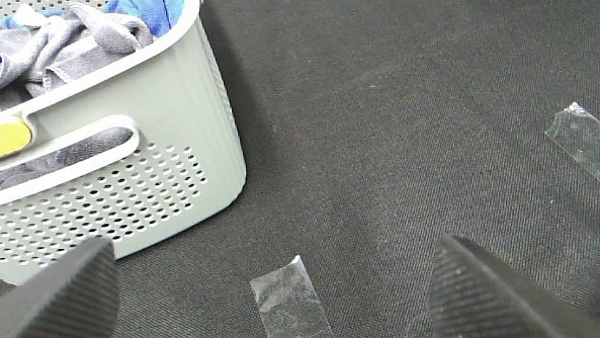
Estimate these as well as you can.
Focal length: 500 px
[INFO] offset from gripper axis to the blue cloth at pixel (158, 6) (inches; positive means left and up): (+4, +1)
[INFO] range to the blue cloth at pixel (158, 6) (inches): 20
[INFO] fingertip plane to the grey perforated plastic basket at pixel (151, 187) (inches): 9
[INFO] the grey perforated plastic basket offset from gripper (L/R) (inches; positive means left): +4
